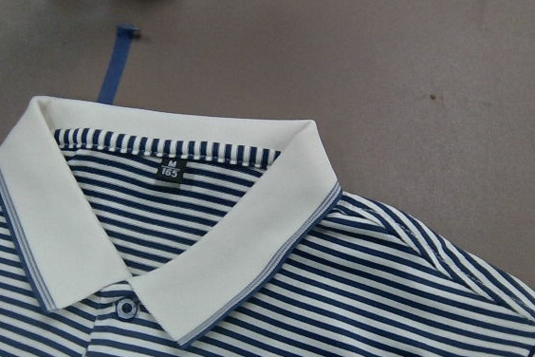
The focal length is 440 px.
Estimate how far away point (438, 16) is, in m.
0.261
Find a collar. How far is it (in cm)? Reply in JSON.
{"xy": [60, 237], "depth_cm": 22.9}
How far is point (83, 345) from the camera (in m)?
0.220
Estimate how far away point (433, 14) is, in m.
0.261
